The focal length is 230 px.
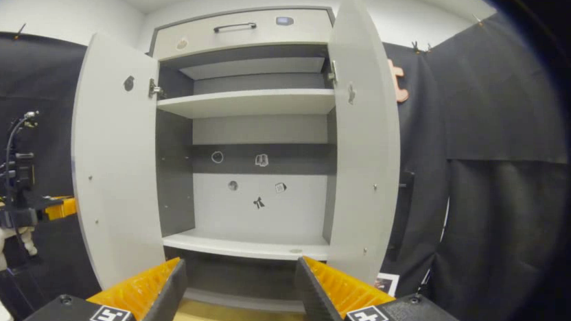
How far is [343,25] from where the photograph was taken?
0.322 meters

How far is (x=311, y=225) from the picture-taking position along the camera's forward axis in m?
0.798

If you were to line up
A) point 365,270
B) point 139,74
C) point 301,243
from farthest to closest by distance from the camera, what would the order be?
1. point 301,243
2. point 139,74
3. point 365,270

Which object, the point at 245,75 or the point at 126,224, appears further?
the point at 245,75

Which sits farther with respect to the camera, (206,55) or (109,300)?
(206,55)

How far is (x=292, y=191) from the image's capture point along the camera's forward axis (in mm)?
801

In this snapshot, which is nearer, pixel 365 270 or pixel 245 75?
pixel 365 270

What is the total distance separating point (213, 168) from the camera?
802mm

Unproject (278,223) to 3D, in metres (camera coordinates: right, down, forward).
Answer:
(-0.021, 0.268, 0.803)

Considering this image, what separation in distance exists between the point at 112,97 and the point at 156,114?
18.5 cm

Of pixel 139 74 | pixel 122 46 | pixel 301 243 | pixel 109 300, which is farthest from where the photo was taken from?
pixel 301 243

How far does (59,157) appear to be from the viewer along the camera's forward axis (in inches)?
23.28

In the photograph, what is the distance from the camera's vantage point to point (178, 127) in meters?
0.655

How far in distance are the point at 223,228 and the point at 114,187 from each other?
534 millimetres

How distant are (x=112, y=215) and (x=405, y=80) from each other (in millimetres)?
1354

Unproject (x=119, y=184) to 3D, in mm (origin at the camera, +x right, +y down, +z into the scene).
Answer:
(-339, 51, 356)

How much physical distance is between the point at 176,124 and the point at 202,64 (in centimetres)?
23.8

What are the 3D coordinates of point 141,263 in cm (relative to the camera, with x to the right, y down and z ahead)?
(-34.1, 28.7, 39.9)

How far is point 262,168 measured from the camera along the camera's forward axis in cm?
80.1

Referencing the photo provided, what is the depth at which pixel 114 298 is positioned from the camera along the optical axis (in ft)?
0.207

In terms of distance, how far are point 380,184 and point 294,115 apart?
0.575 m

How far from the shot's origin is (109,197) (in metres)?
0.323

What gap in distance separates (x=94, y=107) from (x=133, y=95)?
13.1 centimetres
